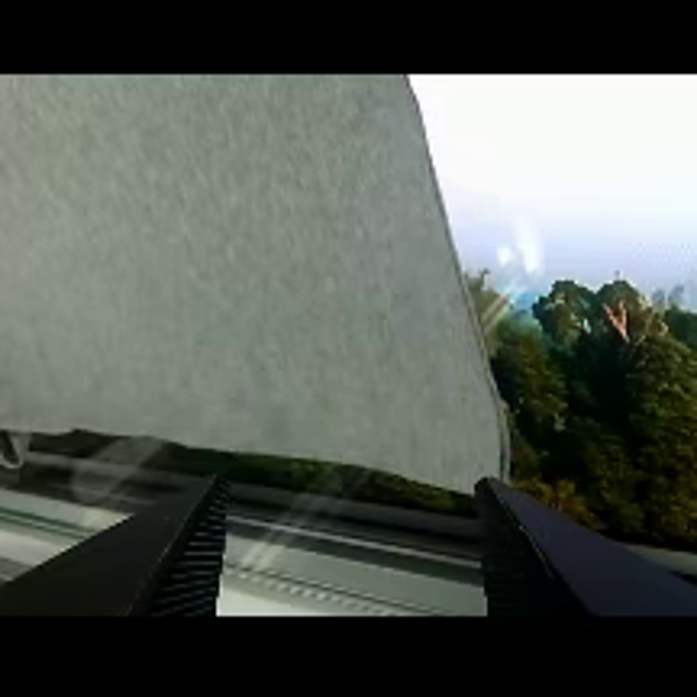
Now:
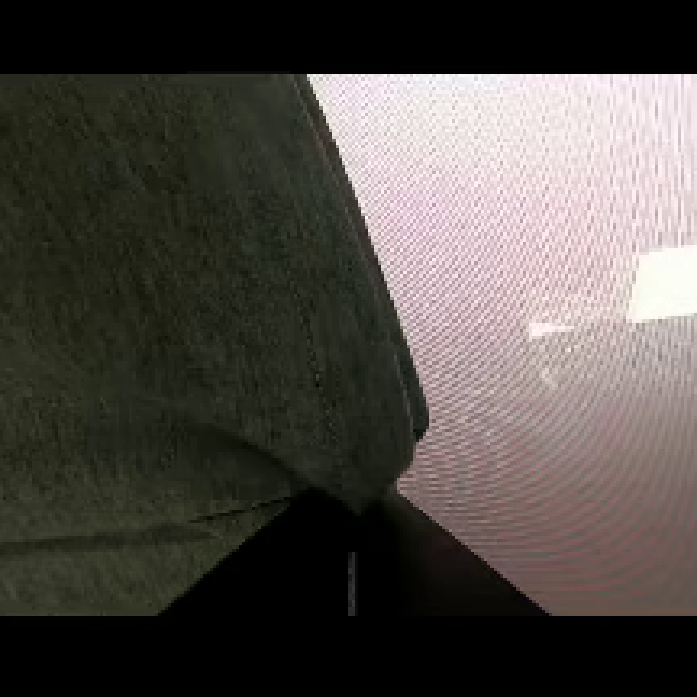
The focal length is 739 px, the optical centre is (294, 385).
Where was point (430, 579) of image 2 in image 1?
on the gripper
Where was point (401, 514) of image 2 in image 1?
on the gripper
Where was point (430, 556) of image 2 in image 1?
on the gripper
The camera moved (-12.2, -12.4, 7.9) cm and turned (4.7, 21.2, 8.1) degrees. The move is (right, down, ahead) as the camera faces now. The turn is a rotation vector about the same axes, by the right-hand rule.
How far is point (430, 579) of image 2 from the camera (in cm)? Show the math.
Match in image 1: it moves with the camera, so can't triangulate
Depth ≈ 11.0 cm
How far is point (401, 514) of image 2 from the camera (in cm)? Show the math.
Match in image 1: it moves with the camera, so can't triangulate
Depth ≈ 13.9 cm
